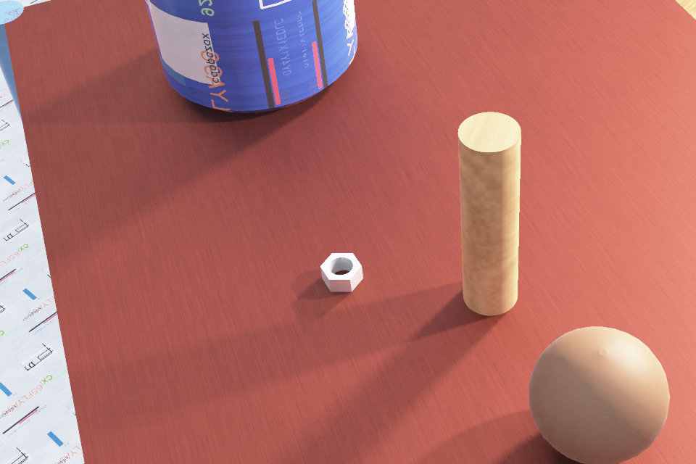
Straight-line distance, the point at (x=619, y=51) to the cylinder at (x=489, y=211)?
Roughly 16.8 cm.
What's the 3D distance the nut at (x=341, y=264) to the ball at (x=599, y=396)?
Roughly 12.1 cm.
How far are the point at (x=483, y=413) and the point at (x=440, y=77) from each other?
Roughly 17.6 cm.
